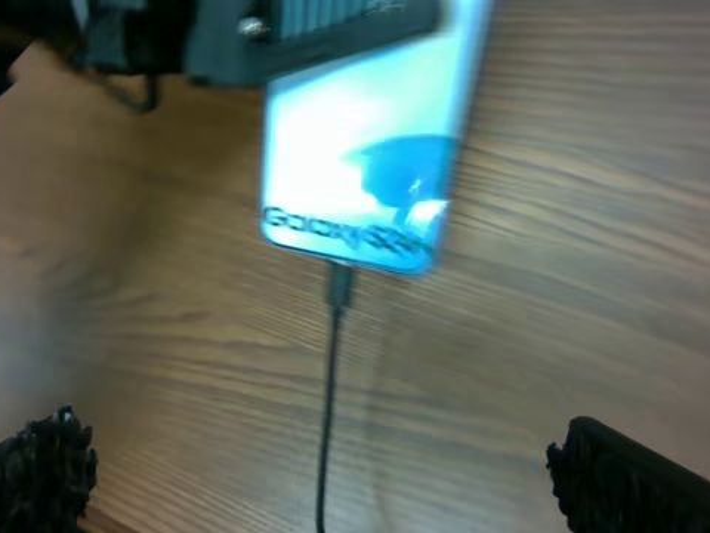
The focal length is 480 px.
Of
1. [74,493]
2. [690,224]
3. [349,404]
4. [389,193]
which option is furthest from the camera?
[349,404]

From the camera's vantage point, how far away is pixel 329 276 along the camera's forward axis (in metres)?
0.322

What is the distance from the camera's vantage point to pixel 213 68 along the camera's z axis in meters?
0.155

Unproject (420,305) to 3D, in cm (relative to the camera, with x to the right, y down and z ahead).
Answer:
(4.1, 2.5, 30.7)

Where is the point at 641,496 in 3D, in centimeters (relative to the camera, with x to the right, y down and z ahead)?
(4.4, 3.5, 7.5)

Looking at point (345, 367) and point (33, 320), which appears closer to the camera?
point (345, 367)

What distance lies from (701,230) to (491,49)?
158 millimetres

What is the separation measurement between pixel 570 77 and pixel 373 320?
188mm

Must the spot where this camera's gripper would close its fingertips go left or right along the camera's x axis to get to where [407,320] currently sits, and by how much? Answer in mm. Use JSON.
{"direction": "right", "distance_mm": 38}

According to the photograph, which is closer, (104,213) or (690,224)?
(690,224)

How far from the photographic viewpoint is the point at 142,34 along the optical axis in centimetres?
14.5

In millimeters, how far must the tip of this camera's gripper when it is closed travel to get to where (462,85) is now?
126

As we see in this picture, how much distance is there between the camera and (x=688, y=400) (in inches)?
10.63

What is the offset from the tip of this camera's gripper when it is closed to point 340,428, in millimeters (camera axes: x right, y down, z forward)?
(-5, 73, 225)

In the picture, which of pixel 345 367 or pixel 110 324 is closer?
pixel 345 367

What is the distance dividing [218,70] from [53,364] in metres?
0.339

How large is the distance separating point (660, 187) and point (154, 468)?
388 millimetres

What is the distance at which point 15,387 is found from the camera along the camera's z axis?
0.395 m

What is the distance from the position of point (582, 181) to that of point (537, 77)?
0.068 meters

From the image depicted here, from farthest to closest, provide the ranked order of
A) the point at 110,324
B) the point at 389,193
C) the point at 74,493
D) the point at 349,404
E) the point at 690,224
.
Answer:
the point at 110,324 → the point at 349,404 → the point at 690,224 → the point at 389,193 → the point at 74,493

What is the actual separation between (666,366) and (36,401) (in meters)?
0.459

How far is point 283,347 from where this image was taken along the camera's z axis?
331 millimetres

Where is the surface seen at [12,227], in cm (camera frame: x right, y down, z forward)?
(-29.5, -3.4, 39.7)

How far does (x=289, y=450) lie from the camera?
1.079 ft

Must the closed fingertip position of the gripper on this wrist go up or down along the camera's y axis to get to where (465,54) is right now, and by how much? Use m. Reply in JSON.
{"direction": "up", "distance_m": 0.105}

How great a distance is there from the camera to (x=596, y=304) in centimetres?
28.2

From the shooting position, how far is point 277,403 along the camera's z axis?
0.332 meters
